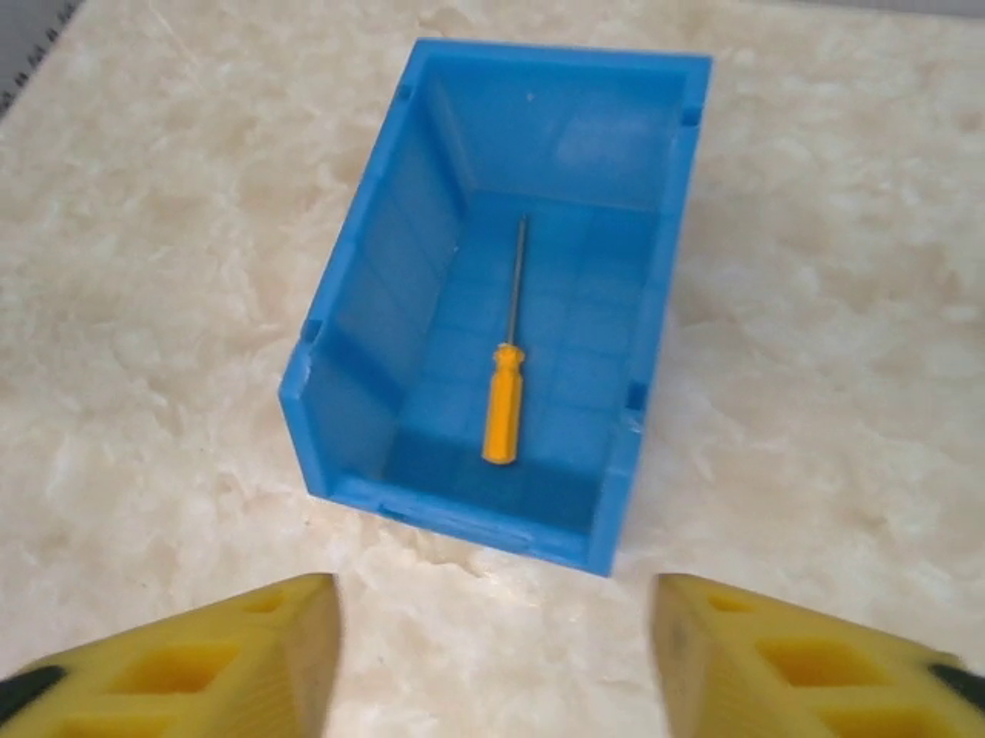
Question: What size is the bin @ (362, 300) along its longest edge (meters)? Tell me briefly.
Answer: Estimated 0.245 meters.

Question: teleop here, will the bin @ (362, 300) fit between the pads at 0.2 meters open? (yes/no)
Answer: yes

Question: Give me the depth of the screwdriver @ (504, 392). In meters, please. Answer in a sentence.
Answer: Its depth is about 0.340 meters.

